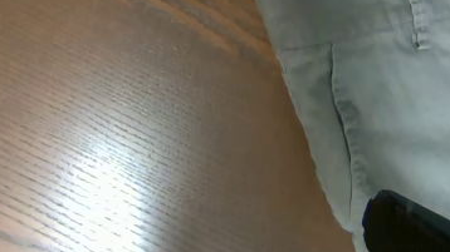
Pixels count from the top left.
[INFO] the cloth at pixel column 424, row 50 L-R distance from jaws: right by 17 centimeters
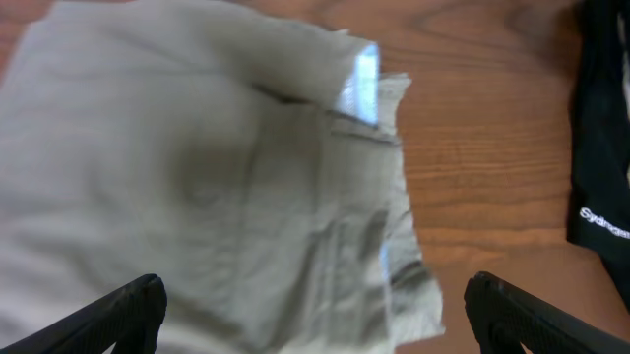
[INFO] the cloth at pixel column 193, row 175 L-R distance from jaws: left by 9 centimeters
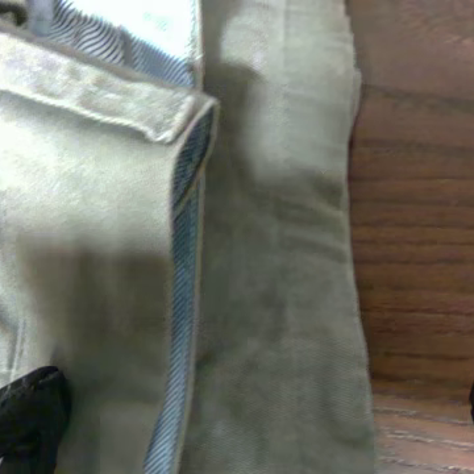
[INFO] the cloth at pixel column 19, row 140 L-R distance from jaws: left by 6 centimeters
